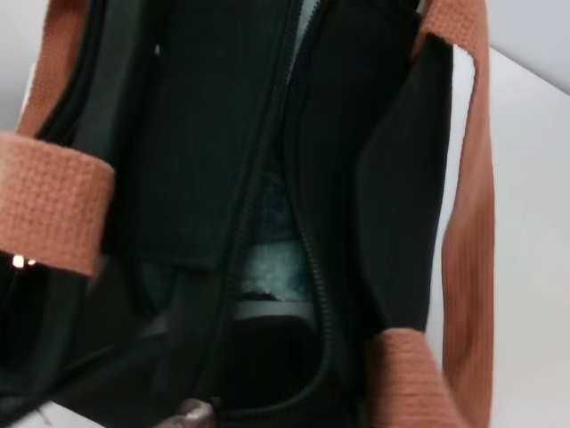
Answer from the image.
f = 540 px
> Farther one, the spot at pixel (553,247) or the spot at pixel (20,26)?
spot at pixel (20,26)
> Farther one, the spot at pixel (552,262) or the spot at pixel (517,111)?
spot at pixel (517,111)
> Farther one, the spot at pixel (525,227) or the spot at pixel (504,66)?
spot at pixel (504,66)
> quick q: the spot at pixel (500,197) under 29 cm from the cam?
No.
